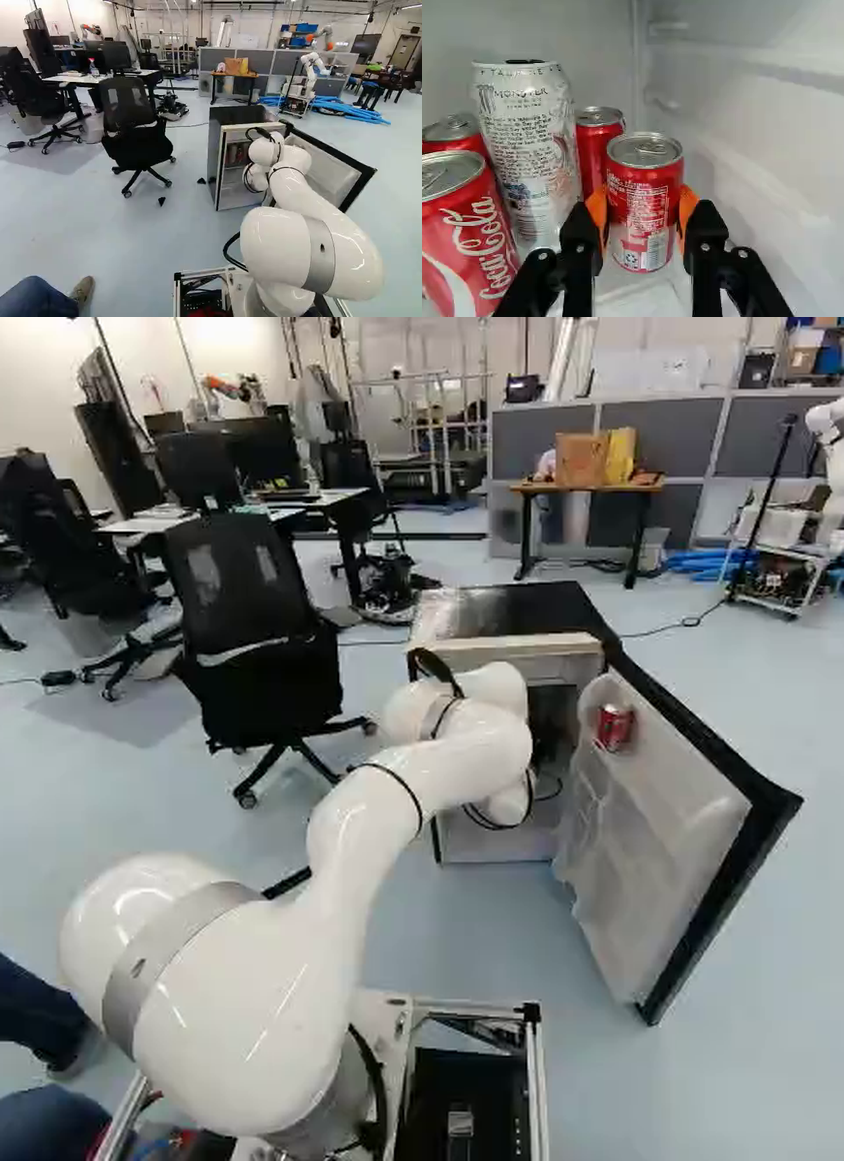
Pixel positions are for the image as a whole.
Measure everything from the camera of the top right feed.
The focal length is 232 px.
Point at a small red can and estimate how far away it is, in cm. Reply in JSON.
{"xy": [644, 193], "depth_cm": 14.8}
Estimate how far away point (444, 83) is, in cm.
27.9
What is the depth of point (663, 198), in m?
0.15
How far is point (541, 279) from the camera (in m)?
0.11
